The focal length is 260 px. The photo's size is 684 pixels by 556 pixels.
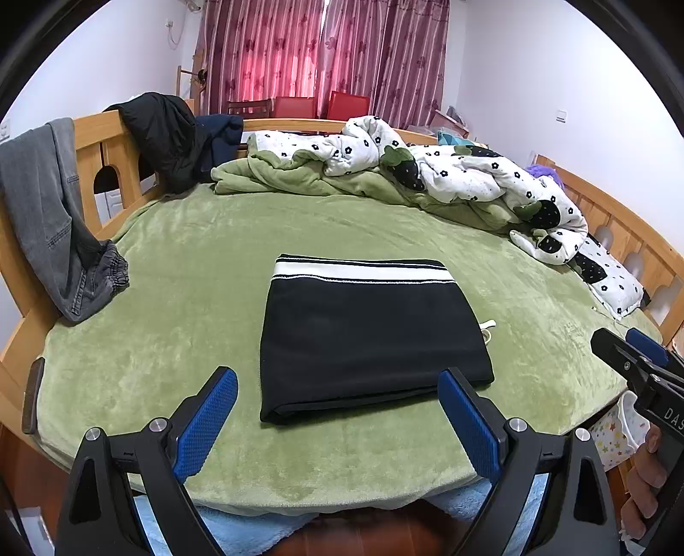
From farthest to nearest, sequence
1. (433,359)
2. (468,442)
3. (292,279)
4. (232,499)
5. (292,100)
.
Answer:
1. (292,100)
2. (292,279)
3. (433,359)
4. (232,499)
5. (468,442)

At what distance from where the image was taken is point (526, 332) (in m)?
0.443

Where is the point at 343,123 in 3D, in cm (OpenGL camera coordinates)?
(2.7, 76.7, -97.9)

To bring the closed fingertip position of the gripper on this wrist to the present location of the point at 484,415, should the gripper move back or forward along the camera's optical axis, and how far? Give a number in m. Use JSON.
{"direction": "back", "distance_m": 0.054}

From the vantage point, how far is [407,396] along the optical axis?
301 millimetres

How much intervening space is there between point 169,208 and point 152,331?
575 millimetres

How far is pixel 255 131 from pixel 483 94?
209.7 cm

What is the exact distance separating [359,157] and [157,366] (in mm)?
836

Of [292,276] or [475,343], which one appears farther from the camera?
[292,276]

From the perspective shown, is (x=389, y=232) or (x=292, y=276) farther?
(x=389, y=232)

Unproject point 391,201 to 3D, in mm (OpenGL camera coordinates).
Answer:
(191, 343, -885)

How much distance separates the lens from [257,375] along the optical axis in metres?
0.324

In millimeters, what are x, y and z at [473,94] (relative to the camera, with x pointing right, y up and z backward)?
(1290, 1937, -1699)

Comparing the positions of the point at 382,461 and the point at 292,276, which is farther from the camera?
the point at 292,276

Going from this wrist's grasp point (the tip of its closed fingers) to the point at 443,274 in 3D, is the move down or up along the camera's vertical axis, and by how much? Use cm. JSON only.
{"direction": "up", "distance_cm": 7.7}

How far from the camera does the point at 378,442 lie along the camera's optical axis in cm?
27.3

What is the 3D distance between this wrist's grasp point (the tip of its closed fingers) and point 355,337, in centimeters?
22.5

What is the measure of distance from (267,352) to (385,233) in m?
0.493

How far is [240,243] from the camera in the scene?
58.0 cm

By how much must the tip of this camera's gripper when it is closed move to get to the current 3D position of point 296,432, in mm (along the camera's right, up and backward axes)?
(-47, -120, -142)

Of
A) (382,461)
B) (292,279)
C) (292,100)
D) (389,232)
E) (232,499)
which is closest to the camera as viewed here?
(232,499)

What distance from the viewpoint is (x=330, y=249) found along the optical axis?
0.595 meters

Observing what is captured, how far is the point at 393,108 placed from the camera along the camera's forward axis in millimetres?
2016

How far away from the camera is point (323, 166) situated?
855 millimetres

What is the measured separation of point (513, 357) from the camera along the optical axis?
38.9 cm

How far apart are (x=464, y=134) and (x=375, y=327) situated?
235.2cm

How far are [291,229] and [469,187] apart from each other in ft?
1.946
